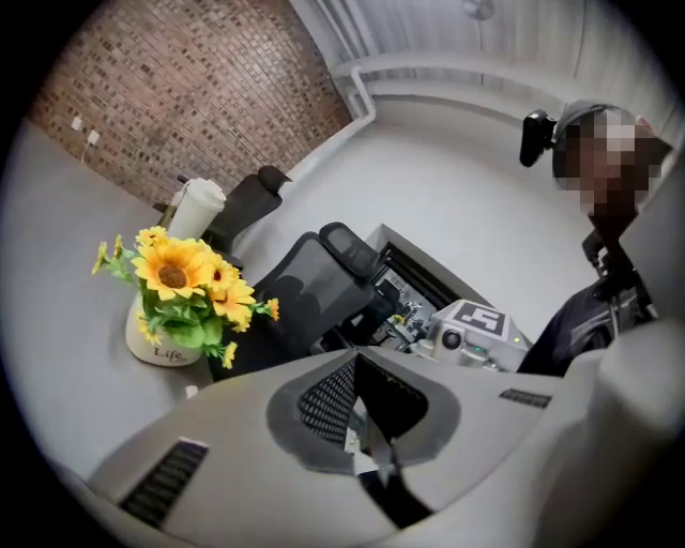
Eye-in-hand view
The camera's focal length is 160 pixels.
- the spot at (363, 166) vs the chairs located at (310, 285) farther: The spot at (363, 166)
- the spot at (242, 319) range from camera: 6 inches
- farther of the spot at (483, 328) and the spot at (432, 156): The spot at (432, 156)
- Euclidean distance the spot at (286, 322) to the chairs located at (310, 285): 9 inches
